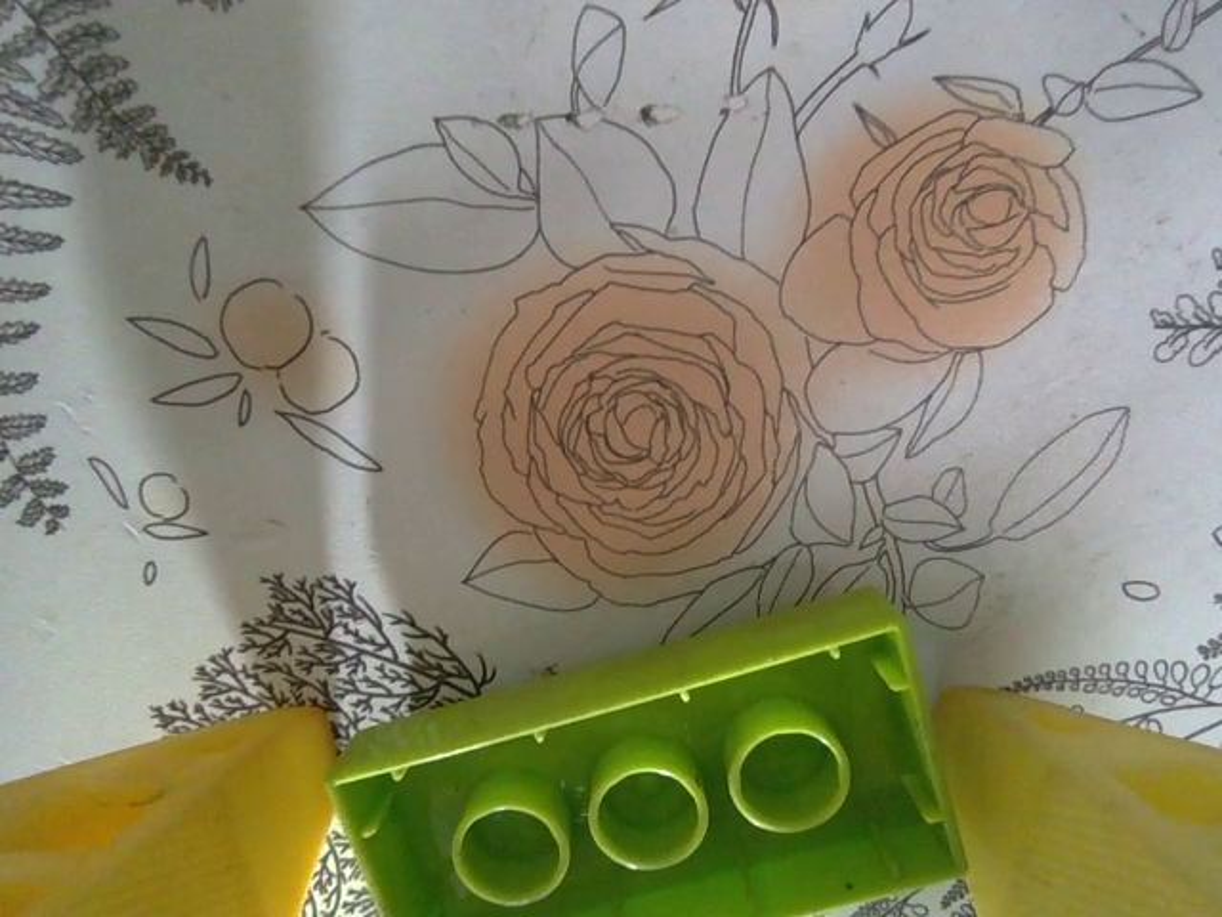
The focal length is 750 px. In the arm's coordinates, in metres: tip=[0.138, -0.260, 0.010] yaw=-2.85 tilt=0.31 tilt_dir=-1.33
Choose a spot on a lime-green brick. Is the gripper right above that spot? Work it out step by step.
Lime-green brick: at (659, 791)
Going straight down, the gripper lands at: (631, 732)
Offset right in the picture ≈ 0.003 m
Offset up in the picture ≈ -0.003 m
Picture right, in the arm's axes = (cos(yaw), sin(yaw)) = (cos(-2.85), sin(-2.85)) = (-0.958, -0.287)
Picture up, in the arm's axes = (-sin(yaw), cos(yaw)) = (0.287, -0.958)
Move = offset right × picture right + offset up × picture up = 0.003 × (-0.958, -0.287) + (-0.003) × (0.287, -0.958) = (-0.004, 0.002) m
Goal = tip + move = (0.138, -0.260) + (-0.004, 0.002) = (0.134, -0.258) m
Length of the move = √((-0.004)² + 0.002²) = 0.004 m
Lined up (within 0.02 m)? 0.004 < 0.02, so yes
